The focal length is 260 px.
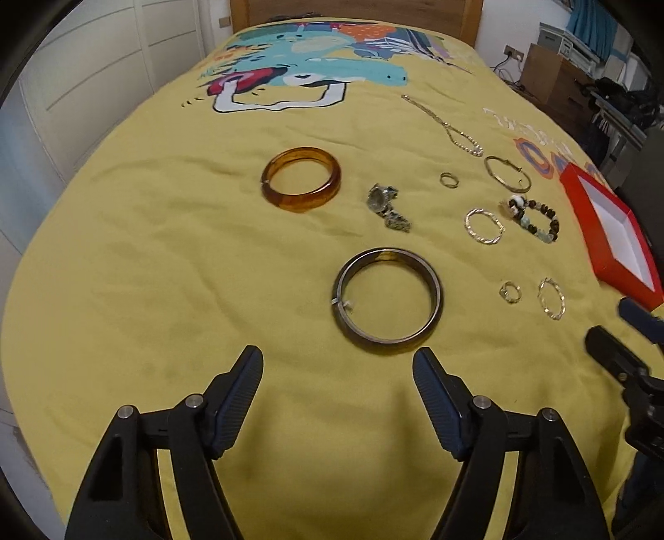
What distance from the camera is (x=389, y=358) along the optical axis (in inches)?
6.03

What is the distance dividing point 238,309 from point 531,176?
38.7cm

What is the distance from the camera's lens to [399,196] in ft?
0.712

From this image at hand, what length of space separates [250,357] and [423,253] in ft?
0.485

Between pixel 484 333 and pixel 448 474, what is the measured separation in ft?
0.325

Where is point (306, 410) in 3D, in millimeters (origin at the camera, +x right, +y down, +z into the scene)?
(-19, 76, 139)

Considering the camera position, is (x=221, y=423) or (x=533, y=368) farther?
(x=533, y=368)

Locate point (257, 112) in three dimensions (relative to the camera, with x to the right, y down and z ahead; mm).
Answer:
(-119, -251, 303)

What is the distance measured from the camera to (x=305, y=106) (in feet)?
1.011

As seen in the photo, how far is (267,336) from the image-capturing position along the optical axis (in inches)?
6.33

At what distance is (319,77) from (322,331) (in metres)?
0.492

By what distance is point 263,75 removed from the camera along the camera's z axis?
0.408m

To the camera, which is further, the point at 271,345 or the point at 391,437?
the point at 271,345

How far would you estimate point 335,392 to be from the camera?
5.68 inches

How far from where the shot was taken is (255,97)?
13.31 inches

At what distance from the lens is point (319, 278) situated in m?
0.179

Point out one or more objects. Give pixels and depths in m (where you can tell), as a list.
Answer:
- twisted silver ring-bracelet (484, 225)
- yellow bedspread (145, 270): 0.181 m
- beaded bracelet (534, 219)
- small watch (388, 207): 0.210 m
- amber bangle (302, 179)
- red box (589, 224)
